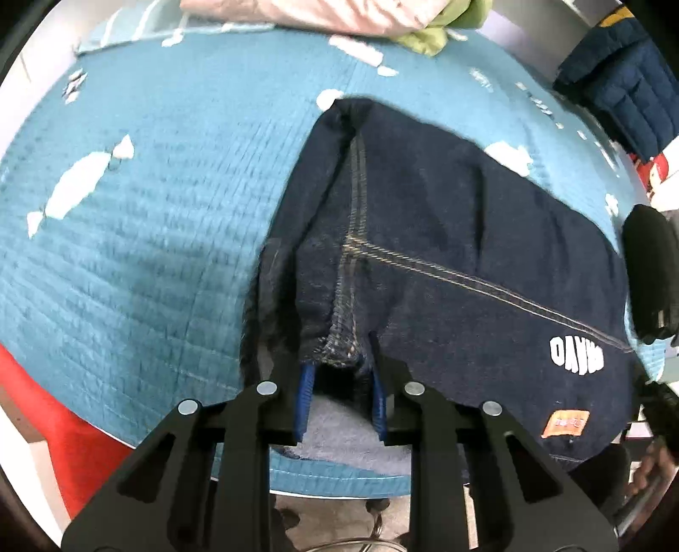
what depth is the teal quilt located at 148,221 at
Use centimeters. 16 cm
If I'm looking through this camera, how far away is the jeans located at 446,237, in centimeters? 17 cm
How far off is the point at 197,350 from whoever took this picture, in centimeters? 14 cm
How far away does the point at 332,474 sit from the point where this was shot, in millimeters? 137 mm
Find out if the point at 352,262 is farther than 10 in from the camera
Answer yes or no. no
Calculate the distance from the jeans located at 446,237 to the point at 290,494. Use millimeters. 209 mm
